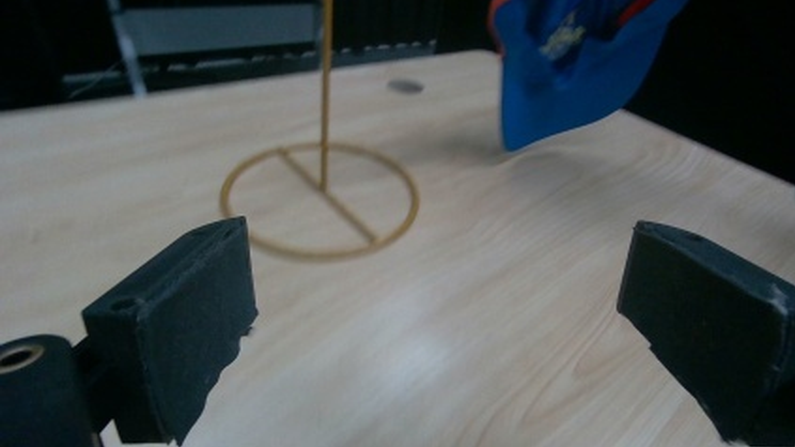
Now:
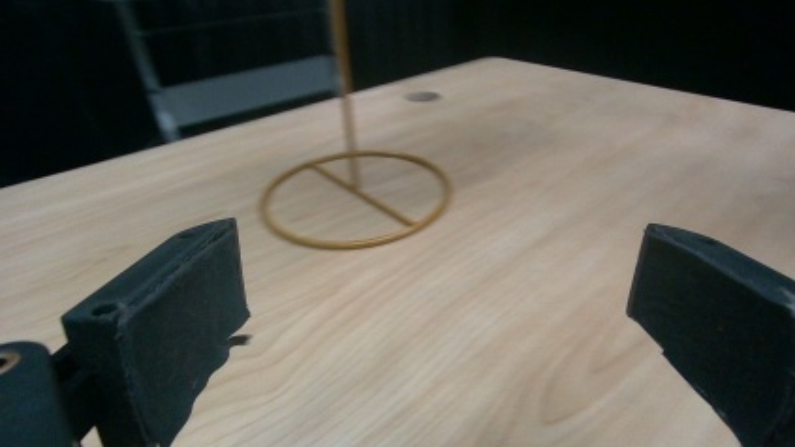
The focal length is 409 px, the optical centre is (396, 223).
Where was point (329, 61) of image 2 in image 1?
[315, 11]
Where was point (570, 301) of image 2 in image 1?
[514, 347]
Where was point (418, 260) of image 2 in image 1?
[375, 281]
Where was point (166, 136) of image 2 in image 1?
[127, 66]
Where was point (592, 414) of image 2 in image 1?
out of view
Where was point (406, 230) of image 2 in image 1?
[368, 244]
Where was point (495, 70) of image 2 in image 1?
[484, 67]
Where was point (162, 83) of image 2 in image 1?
[128, 4]
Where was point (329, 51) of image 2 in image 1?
[317, 1]
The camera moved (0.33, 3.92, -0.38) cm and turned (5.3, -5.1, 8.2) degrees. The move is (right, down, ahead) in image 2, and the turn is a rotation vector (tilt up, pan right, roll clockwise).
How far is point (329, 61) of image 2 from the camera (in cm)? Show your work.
Match in image 1: (315, 11)
Lens distortion: small
Without the rotation = (315, 11) rotated by (-5.3, 5.1, -8.2) degrees = (330, 70)
Shift in y = 70 - 61 = 9 px, too small to triangulate
Estimated depth ≈ 182.8 cm
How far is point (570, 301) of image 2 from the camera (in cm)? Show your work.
Match in image 1: (514, 347)
Lens distortion: small
Without the rotation = (514, 347) rotated by (-5.3, 5.1, -8.2) degrees = (580, 372)
Shift in y = 372 - 301 = 71 px
Pixels from centre = 372 - 223 = 149 px
Depth = (focal length * move down - pixels from centre * move ahead) / shift = (409 * 3.92 - 149 * (-0.38)) / 71 = (1603.28 - (-56.62)) / 71 = 1659.9 / 71 = 23.4 cm
